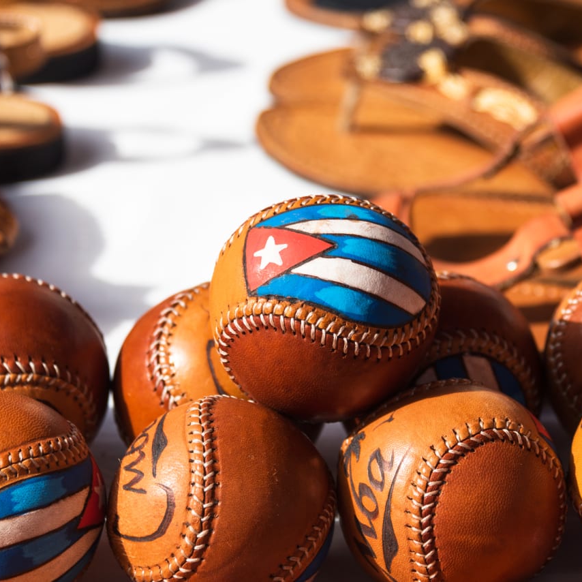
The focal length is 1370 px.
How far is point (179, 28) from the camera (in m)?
0.965
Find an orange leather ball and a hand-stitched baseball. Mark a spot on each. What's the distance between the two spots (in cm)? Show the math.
Orange leather ball: at (322, 306), depth ≈ 39.9 cm
Hand-stitched baseball: at (221, 497), depth ≈ 38.6 cm
Difference in the image plane ≈ 6.1 cm
Depth difference = 39.9 − 38.6 = 1.3 cm
Straight-line distance = √(difference in the image plane² + depth difference²) = √(6.1² + 1.3²) = 6.2 cm
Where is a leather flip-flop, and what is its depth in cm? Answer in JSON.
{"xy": [497, 136], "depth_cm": 66.4}
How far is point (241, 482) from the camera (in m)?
0.389
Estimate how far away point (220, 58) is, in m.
0.897
